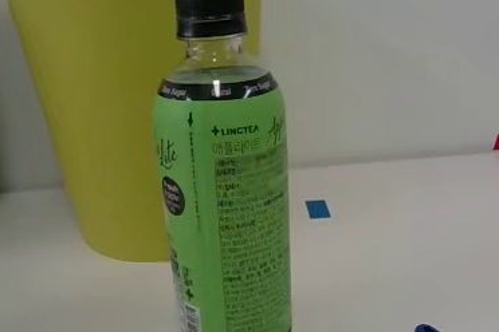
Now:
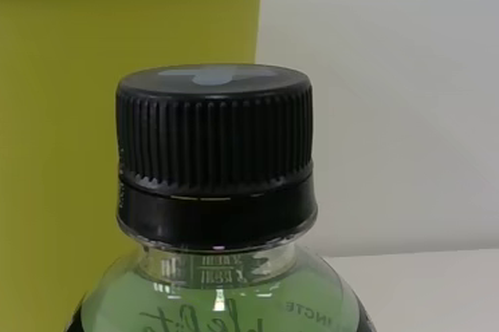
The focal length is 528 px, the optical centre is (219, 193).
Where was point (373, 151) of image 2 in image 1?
[362, 80]
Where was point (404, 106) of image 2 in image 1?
[384, 42]
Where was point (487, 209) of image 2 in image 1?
[458, 125]
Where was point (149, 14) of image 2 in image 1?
out of view
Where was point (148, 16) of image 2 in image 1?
out of view
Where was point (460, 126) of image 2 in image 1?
[430, 56]
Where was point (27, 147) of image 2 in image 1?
[119, 57]
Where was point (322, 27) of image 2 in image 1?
out of view
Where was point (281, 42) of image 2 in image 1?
out of view
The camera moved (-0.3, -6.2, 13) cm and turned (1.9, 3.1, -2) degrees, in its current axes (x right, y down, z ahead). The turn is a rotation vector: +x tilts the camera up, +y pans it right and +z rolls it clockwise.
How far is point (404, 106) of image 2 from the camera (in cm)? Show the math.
Match in image 1: (384, 42)
Lens distortion: small
With the camera's turn undone = (384, 42) rotated by (-1.9, -3.1, 2) degrees = (357, 68)
Parallax in x = 357 − 404 = -47 px
Pixels from centre = 357 − 219 = 138 px
Depth = (focal length × move right − pixels from centre × move ahead) / parallax = (528 × (-0.3) − 138 × 13) / (-47) = (-158.4 − 1794) / (-47) = -1952.4 / (-47) = 41.5 cm
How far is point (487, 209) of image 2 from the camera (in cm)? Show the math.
Match in image 1: (458, 125)
Lens distortion: small
With the camera's turn undone = (458, 125) rotated by (-1.9, -3.1, 2) degrees = (425, 152)
Parallax in x = 425 − 487 = -62 px
Pixels from centre = 425 − 219 = 206 px
Depth = (focal length × move right − pixels from centre × move ahead) / parallax = (528 × (-0.3) − 206 × 13) / (-62) = (-158.4 − 2678) / (-62) = -2836.4 / (-62) = 45.7 cm
